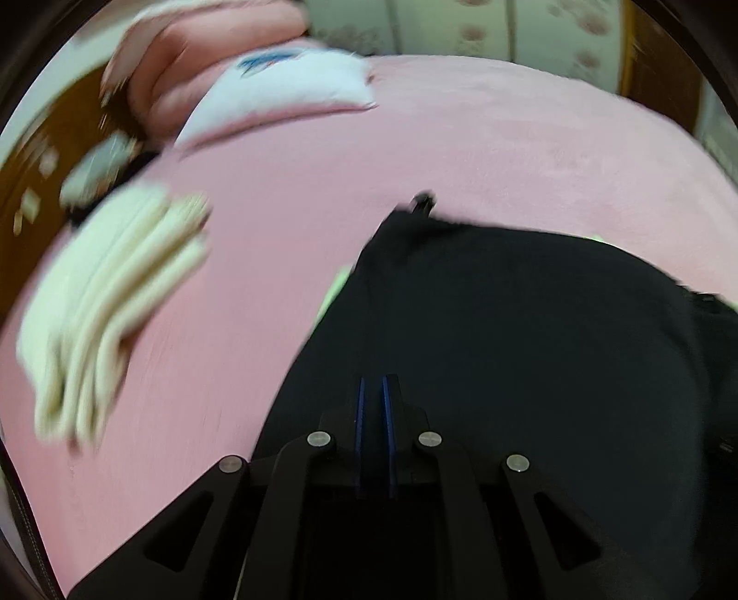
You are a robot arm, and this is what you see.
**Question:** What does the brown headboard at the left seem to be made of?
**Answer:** Wood

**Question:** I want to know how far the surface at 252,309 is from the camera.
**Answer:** 198 mm.

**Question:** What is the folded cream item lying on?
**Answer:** The pink bed

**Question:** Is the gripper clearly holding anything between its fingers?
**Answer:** No, nothing clearly held

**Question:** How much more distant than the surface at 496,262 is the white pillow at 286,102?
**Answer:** 263 mm.

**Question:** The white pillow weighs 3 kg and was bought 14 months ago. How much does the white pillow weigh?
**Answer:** 3 kg

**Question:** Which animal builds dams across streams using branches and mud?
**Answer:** The beaver

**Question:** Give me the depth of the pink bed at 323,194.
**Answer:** 262 mm.

